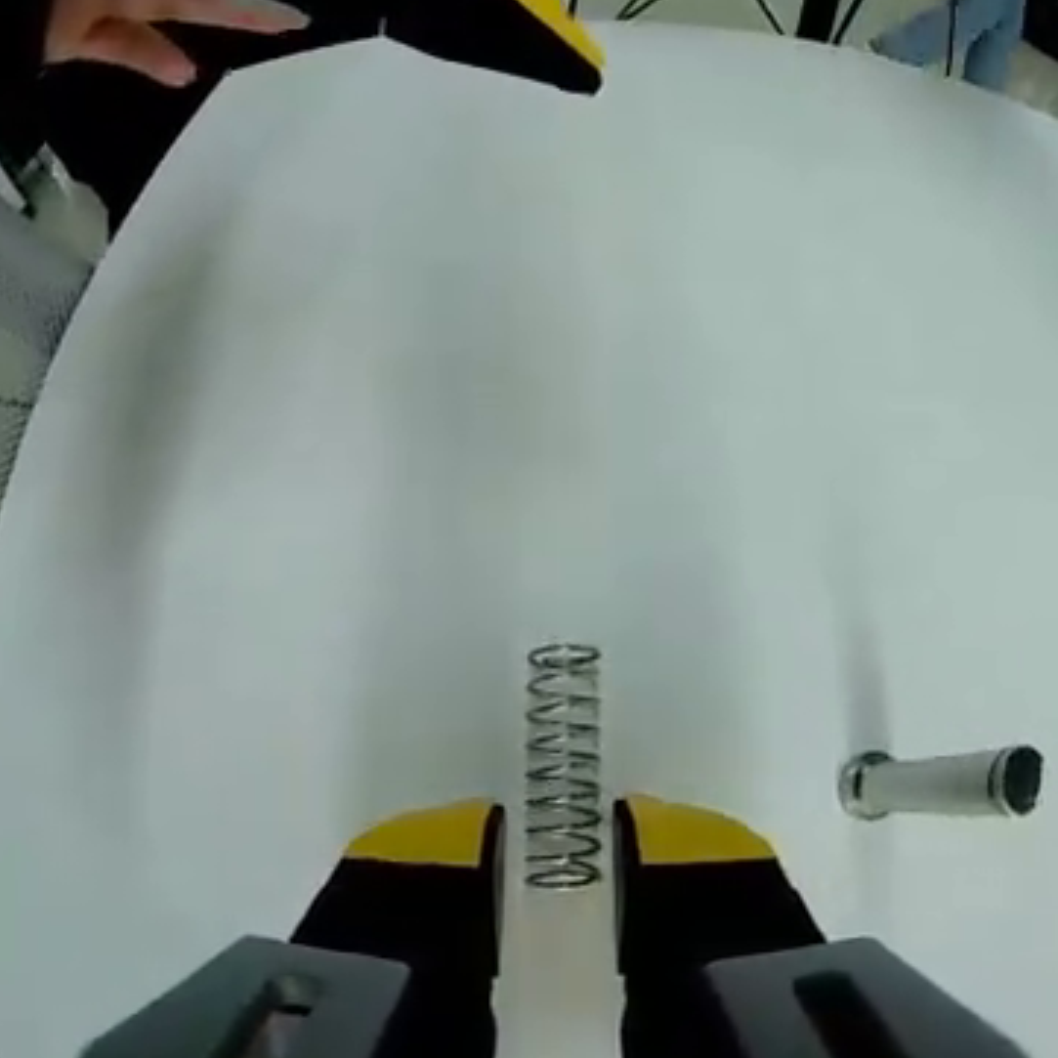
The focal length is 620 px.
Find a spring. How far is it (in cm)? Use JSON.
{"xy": [561, 690], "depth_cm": 13.1}
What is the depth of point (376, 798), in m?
0.123
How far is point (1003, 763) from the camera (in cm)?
6.9
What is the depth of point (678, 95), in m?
0.220
